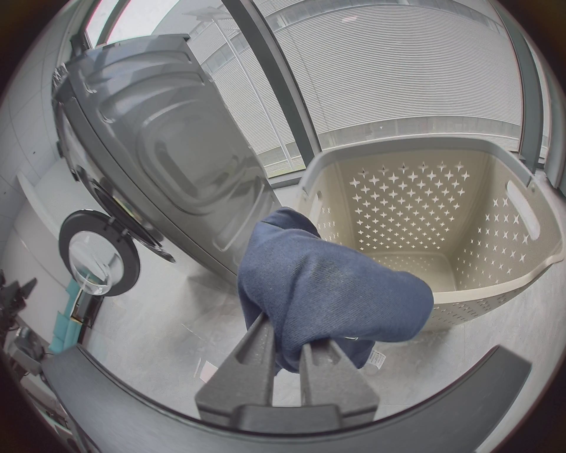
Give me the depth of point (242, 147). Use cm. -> 44.3 centimeters
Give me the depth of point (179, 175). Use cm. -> 27.3 centimeters
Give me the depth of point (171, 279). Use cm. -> 83.4 centimeters
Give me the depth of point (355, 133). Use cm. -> 67.5 centimeters
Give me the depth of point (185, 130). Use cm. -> 27.6 centimeters
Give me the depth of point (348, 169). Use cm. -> 27.6 centimeters
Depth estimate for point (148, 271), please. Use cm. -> 108.0 centimeters
